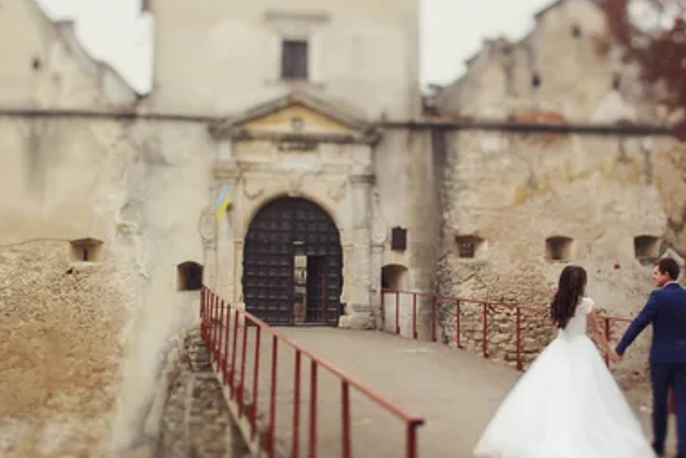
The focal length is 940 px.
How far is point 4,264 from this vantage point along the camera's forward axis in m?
15.1

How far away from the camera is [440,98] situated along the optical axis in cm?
1701

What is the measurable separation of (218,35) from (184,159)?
226 cm

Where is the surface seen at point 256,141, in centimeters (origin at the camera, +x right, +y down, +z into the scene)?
(-143, -145, 1571)

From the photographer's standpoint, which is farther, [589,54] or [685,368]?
[589,54]

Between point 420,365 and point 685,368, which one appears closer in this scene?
point 685,368

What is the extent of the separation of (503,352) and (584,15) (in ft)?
20.1

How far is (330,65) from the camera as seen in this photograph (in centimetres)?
1632

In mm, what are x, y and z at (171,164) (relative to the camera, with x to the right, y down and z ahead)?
(-2806, -1045, 15569)

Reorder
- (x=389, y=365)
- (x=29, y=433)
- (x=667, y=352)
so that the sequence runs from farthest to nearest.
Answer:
(x=29, y=433)
(x=389, y=365)
(x=667, y=352)

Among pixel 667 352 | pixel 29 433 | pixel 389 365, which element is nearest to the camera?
pixel 667 352

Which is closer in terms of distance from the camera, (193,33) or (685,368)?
(685,368)

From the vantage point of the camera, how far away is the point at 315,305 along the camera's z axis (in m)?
16.4

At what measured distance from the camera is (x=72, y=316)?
1514cm

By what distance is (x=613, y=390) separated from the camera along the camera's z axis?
6141 mm

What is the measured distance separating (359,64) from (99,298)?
5893 millimetres

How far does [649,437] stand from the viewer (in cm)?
712

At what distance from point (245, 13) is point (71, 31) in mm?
2912

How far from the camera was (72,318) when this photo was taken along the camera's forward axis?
15130mm

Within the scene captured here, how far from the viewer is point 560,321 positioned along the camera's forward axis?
20.8 ft

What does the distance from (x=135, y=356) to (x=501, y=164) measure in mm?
6896

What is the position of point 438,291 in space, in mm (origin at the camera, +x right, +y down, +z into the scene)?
(1621, 1054, 15801)

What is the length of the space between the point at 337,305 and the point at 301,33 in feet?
15.6
